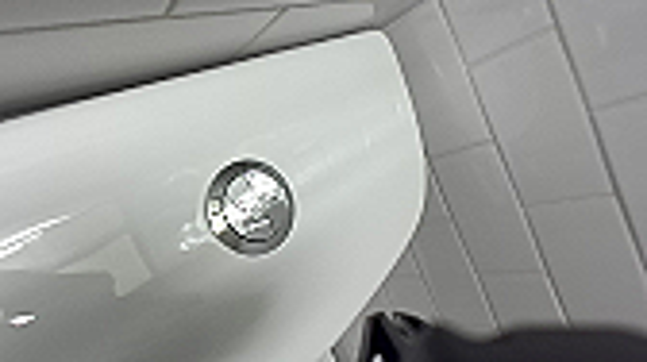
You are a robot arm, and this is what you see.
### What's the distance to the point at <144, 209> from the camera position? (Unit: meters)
About 0.235 meters.

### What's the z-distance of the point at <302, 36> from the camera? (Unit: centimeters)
Close to 31.5 centimeters.

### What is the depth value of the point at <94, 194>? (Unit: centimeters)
Its depth is about 21.7 centimeters.

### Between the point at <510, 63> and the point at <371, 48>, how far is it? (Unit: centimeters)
I get 14.4 centimeters.

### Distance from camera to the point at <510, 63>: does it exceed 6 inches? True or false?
True.

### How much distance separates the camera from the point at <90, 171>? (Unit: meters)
The depth is 0.215 meters.

